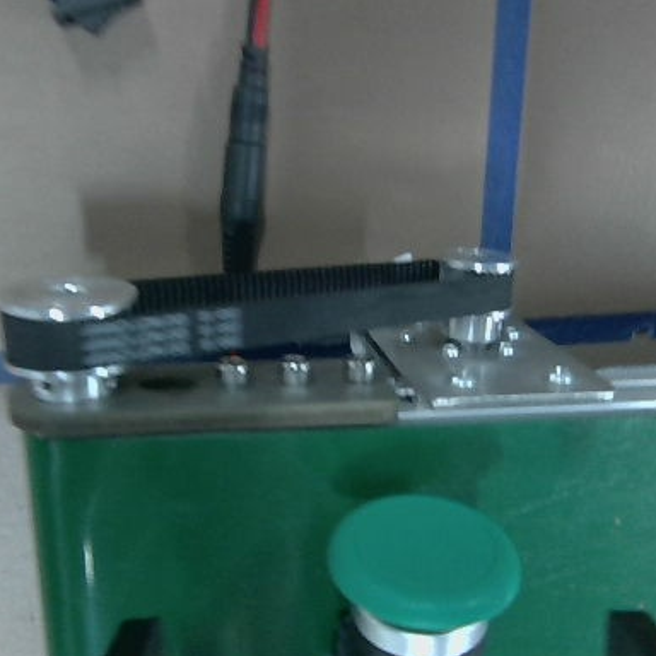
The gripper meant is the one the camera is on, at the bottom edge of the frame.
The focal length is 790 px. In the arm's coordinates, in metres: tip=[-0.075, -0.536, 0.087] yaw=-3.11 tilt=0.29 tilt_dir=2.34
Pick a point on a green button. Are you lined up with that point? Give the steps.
Green button: at (424, 568)
Where the gripper would land: (378, 639)
Offset right in the image ≈ 0.009 m
Offset up in the image ≈ 0.014 m
Image right, in the arm's axes = (cos(yaw), sin(yaw)) = (cos(-3.11), sin(-3.11)) = (-1.000, -0.032)
Image up, in the arm's axes = (-sin(yaw), cos(yaw)) = (0.032, -1.000)
Move = offset right * image right + offset up * image up = 0.009 * (-1.000, -0.032) + 0.014 * (0.032, -1.000) = (-0.009, -0.014) m
Target = tip + move = (-0.075, -0.536) + (-0.009, -0.014) = (-0.084, -0.550) m
Distance to move = sqrt((-0.009)^2 + (-0.014)^2) = 0.017 m
Lined up (within 0.02 m)? 0.017 < 0.02, so yes
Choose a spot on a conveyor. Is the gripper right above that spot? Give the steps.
Conveyor: at (193, 542)
Where the gripper would land: (378, 639)
Offset right in the image ≈ -0.036 m
Offset up in the image ≈ 0.011 m
Image right, in the arm's axes = (cos(yaw), sin(yaw)) = (cos(-3.11), sin(-3.11)) = (-1.000, -0.032)
Image up, in the arm's axes = (-sin(yaw), cos(yaw)) = (0.032, -1.000)
Move = offset right * image right + offset up * image up = -0.036 * (-1.000, -0.032) + 0.011 * (0.032, -1.000) = (0.036, -0.010) m
Target = tip + move = (-0.075, -0.536) + (0.036, -0.010) = (-0.039, -0.546) m
Distance to move = sqrt(0.036^2 + (-0.010)^2) = 0.037 m
Lined up (within 0.02 m)? 0.037 >= 0.02, so no
